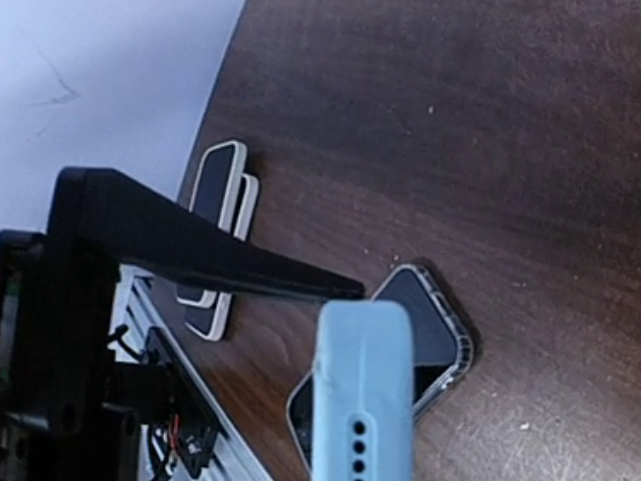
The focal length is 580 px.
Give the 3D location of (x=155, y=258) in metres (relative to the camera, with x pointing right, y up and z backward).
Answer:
(-0.042, -0.004, -0.145)

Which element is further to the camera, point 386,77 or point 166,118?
point 166,118

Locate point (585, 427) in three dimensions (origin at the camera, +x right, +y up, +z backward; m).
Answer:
(0.116, -0.082, -0.227)

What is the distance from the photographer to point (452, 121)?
1.082 feet

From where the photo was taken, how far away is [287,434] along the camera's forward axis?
40.5 cm

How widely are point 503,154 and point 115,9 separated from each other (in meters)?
0.515

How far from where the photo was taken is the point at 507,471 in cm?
25.5

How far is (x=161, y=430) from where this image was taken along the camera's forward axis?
0.569 meters

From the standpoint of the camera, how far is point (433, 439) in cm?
29.6

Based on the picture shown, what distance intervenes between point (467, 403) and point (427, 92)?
19.0 cm

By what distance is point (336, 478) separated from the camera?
0.206 feet

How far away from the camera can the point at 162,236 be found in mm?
146

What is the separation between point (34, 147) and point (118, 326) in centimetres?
25.6

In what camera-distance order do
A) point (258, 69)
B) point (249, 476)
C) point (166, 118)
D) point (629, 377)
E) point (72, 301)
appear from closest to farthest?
point (72, 301) < point (629, 377) < point (249, 476) < point (258, 69) < point (166, 118)

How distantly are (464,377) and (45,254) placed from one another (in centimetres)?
21.9

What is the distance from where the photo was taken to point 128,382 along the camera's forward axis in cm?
52.7

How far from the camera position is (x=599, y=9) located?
25.6cm

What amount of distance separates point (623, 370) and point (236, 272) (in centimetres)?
17.2

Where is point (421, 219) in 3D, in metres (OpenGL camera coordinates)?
(0.059, 0.013, -0.336)

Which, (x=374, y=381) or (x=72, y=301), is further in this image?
(x=72, y=301)

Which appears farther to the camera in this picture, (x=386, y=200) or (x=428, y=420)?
(x=386, y=200)

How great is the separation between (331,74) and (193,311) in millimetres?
253

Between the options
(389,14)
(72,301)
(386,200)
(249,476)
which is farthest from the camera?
(249,476)
